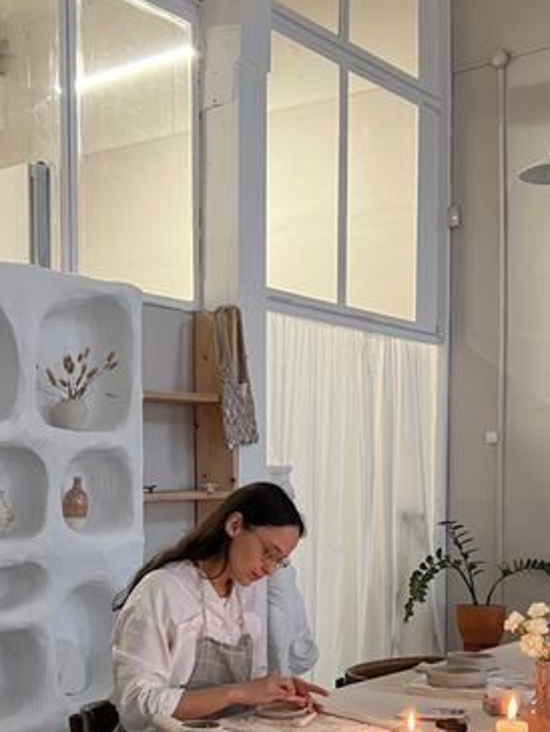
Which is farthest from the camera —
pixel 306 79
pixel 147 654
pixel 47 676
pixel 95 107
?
pixel 306 79

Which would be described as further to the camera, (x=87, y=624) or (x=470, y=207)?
(x=470, y=207)

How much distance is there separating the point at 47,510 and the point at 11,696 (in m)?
0.69

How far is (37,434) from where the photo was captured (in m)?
4.03

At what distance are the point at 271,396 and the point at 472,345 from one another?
1582 mm

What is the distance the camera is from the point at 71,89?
15.2 ft

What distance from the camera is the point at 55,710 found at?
13.1 ft

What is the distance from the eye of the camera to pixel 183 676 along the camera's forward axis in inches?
102

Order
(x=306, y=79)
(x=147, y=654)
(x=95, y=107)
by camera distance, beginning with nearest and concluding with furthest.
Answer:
(x=147, y=654)
(x=95, y=107)
(x=306, y=79)

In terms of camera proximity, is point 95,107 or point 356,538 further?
point 356,538

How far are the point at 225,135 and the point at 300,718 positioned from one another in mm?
3237

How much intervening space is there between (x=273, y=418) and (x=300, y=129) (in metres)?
1.44

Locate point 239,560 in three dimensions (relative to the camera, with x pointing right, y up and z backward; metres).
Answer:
(-0.08, -0.45, -2.67)

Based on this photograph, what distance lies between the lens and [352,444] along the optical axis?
5.89 m

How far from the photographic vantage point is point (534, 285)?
20.5 feet

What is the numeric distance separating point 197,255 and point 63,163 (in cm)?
81

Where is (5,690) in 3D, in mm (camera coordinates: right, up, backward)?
(-969, -1161, -4043)

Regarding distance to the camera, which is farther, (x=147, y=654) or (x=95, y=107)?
(x=95, y=107)

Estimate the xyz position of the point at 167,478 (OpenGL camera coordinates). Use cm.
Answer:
(-46, -48, -492)

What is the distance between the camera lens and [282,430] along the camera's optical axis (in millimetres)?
5411

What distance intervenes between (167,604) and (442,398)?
161 inches

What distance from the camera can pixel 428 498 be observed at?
6362mm

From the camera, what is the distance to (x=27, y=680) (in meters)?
4.02
